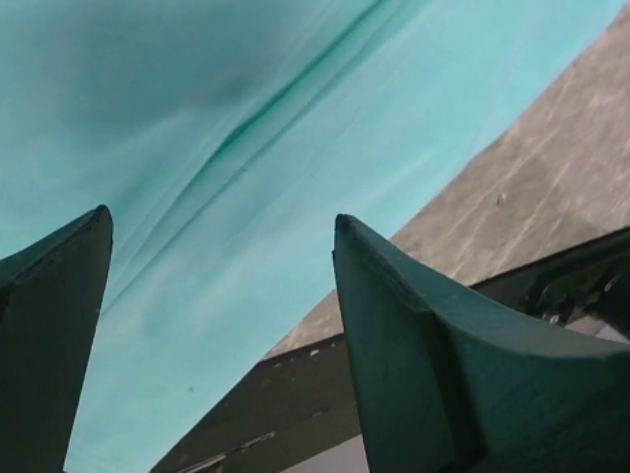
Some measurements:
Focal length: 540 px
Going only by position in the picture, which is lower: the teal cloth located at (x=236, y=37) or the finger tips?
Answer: the finger tips
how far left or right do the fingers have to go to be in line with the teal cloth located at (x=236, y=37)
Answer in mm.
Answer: 3 millimetres to the right
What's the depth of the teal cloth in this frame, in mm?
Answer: around 198 millimetres
